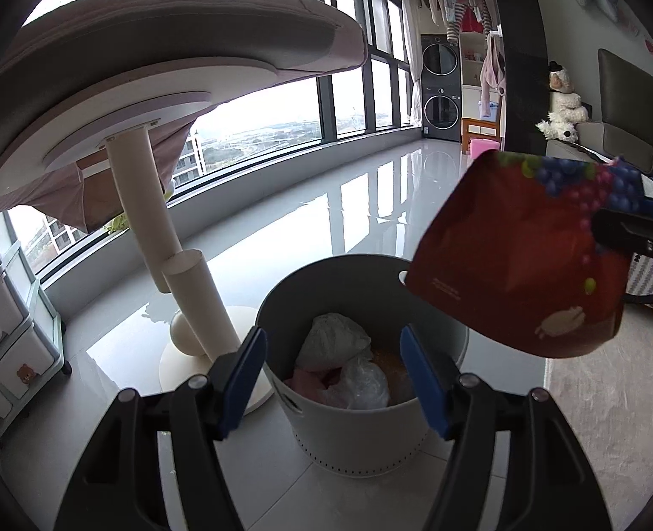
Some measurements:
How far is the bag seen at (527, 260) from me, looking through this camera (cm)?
10.6
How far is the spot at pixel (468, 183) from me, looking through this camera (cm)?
12.5
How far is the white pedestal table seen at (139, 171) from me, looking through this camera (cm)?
29.7
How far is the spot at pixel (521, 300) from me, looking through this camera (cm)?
10.5
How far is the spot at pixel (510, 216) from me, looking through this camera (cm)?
11.4
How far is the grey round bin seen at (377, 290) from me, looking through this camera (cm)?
36.8
